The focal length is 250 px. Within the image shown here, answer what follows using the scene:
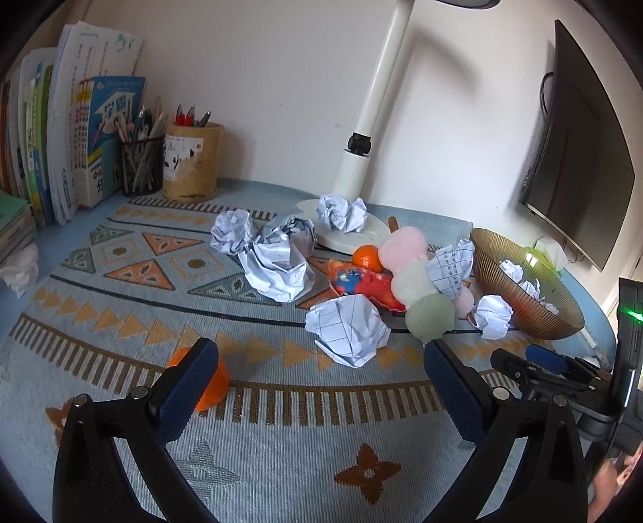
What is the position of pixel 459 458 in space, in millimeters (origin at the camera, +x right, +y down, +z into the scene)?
(104, 139, 119)

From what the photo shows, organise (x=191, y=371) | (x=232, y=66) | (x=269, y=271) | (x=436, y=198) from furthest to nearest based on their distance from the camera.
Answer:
1. (x=436, y=198)
2. (x=232, y=66)
3. (x=269, y=271)
4. (x=191, y=371)

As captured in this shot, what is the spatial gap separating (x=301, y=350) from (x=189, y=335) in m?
0.09

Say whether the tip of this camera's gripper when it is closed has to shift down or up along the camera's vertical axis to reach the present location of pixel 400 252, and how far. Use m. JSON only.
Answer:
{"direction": "up", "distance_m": 0.050}

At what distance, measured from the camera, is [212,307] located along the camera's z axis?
7.45 inches

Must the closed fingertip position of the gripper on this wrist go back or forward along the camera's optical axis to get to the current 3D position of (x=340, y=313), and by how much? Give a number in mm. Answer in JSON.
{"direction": "forward", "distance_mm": 52}

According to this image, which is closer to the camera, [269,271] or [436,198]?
[269,271]

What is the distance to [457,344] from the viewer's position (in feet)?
0.73

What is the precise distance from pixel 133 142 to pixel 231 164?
7.18 inches

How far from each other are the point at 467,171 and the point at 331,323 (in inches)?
18.22

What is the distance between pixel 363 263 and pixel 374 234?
10.5cm

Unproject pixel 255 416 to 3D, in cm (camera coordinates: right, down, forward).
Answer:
(-3.8, 9.0, 12.7)

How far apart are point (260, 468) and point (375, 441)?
7.4cm

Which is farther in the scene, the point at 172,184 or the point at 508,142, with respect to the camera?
the point at 508,142

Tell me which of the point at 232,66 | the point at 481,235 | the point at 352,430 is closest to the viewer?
the point at 352,430

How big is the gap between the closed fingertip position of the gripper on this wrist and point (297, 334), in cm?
6.5

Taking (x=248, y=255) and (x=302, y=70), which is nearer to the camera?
(x=248, y=255)

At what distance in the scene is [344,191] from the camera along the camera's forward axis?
1.179 feet

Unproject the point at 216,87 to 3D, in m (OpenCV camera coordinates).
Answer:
(-0.170, -0.301, 0.302)

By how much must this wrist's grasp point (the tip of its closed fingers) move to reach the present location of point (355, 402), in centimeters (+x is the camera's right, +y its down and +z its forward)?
(2.6, 5.8, 2.1)

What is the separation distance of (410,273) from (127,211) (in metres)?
0.38

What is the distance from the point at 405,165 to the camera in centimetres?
41.5

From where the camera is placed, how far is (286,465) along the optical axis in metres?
0.11

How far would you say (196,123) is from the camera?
27.6cm

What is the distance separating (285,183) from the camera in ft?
1.38

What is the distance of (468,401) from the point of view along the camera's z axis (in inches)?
2.46

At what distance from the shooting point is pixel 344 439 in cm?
12.7
